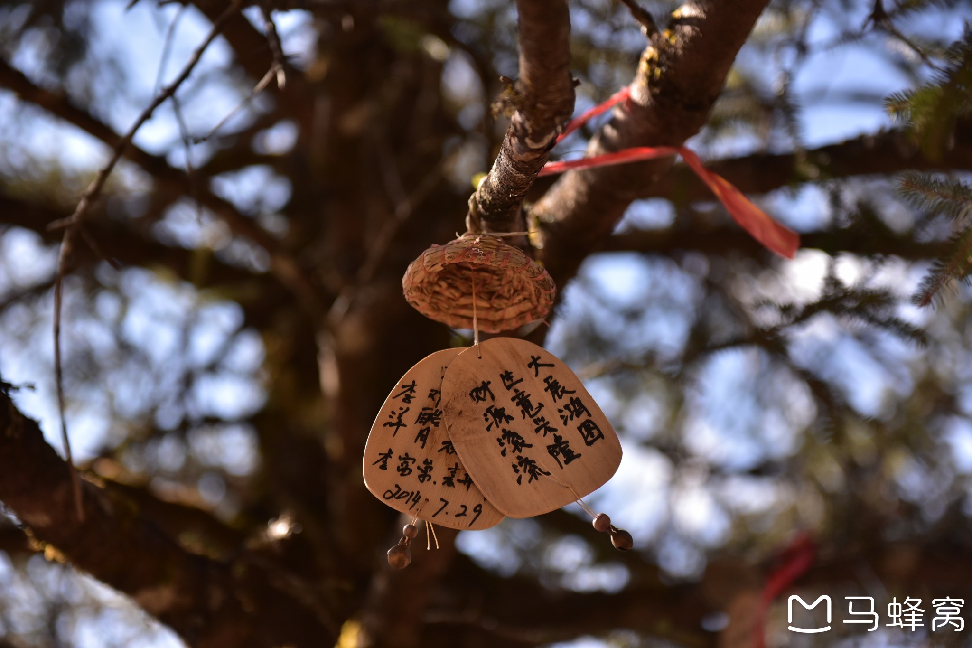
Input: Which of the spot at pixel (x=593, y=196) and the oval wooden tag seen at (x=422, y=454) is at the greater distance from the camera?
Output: the spot at pixel (x=593, y=196)
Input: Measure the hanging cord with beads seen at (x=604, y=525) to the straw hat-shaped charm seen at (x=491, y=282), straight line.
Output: 13.1 cm
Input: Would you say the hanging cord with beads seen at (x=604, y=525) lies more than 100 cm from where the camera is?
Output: nope
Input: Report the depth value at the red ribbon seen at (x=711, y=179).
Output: 55.3 cm
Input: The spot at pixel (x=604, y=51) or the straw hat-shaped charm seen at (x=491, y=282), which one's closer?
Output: the straw hat-shaped charm seen at (x=491, y=282)
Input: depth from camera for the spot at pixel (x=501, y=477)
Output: 47.2 cm
